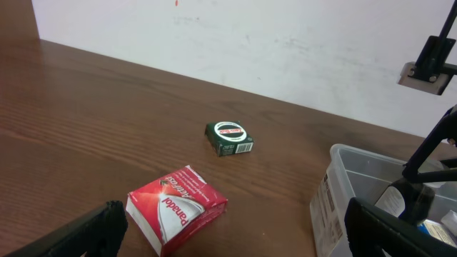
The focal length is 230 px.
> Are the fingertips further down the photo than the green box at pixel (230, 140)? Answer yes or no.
Yes
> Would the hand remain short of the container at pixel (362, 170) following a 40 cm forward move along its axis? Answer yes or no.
No
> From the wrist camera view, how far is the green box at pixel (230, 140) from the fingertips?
About 27.8 cm
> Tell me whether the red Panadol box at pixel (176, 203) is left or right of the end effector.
Left
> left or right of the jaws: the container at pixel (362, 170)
Right
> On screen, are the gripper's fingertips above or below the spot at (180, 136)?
Below
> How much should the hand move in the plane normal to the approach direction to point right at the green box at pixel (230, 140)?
Right 0.2 cm; down 10.8 cm
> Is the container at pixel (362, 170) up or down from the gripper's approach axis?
Down
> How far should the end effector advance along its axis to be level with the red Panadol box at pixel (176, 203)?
About 11.1 cm
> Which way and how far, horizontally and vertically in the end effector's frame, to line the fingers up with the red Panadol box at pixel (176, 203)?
Left 5.5 cm; down 10.3 cm
